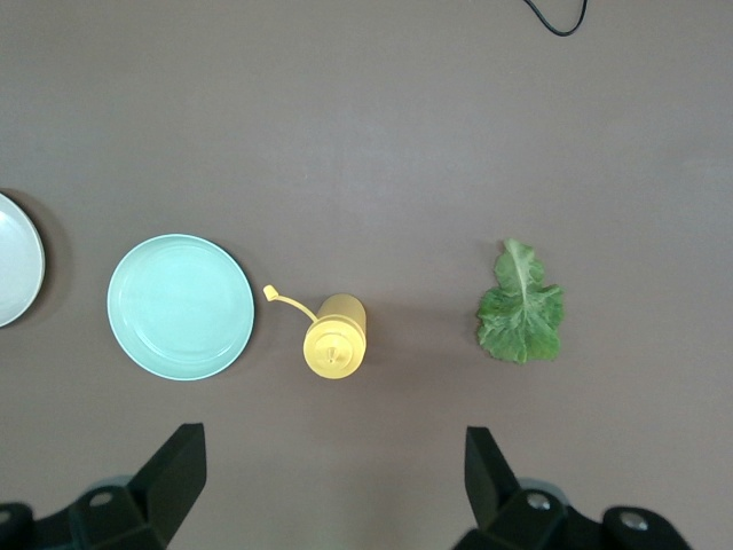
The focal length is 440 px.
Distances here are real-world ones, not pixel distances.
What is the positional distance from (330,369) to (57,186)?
0.467 metres

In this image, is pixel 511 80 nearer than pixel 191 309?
Yes

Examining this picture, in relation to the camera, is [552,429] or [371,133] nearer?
[371,133]

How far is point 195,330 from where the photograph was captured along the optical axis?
609 mm

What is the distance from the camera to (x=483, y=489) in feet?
0.408

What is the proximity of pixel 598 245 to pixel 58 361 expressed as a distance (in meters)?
0.768

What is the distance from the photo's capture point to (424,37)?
56.1cm

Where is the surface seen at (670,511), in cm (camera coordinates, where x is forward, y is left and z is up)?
(63.2, -43.4, -33.8)

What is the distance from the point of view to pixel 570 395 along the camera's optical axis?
0.615 meters

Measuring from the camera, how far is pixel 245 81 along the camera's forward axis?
0.574 metres

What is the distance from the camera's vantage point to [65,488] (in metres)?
0.652

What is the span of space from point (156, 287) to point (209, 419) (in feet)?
0.666

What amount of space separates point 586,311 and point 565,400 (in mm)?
129

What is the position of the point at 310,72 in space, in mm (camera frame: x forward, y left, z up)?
(570, 75, 264)

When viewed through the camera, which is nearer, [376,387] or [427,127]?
[427,127]

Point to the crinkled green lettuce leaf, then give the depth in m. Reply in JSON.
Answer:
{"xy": [521, 307], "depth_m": 0.583}

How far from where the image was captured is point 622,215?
582mm

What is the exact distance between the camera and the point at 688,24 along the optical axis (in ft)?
1.808
